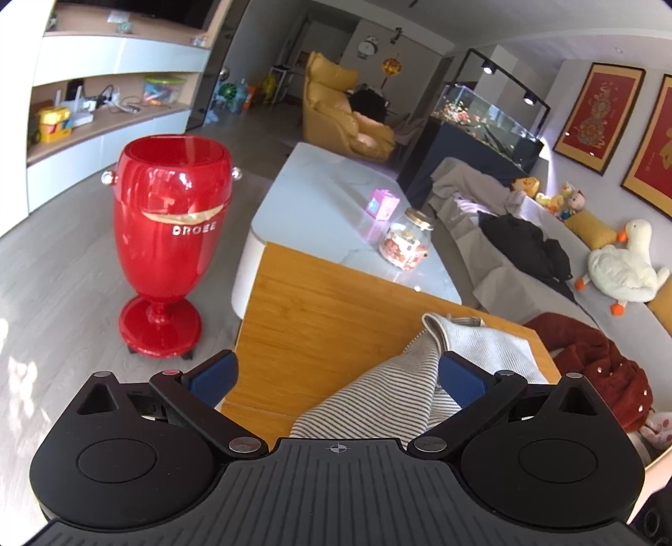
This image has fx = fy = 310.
camera-to-spot at (511, 92) distance:
2400 mm
grey sofa (x, y):
(496, 269)
viewer distance to the spot at (531, 149):
2259 mm
viewer distance to the red urn-shaped bin @ (167, 234):
507 mm
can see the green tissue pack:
no
white coffee table pixel:
(328, 197)
